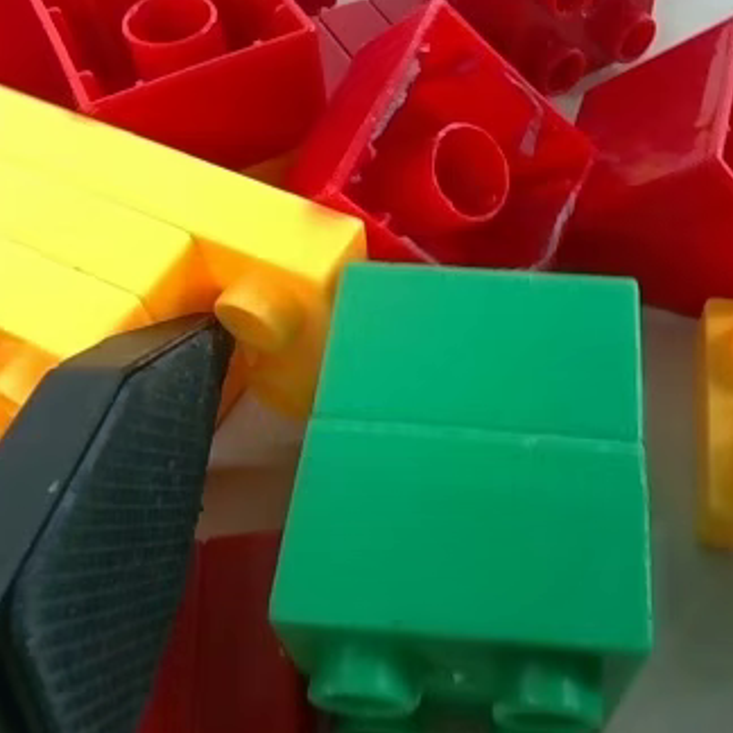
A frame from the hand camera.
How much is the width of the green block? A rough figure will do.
3 cm
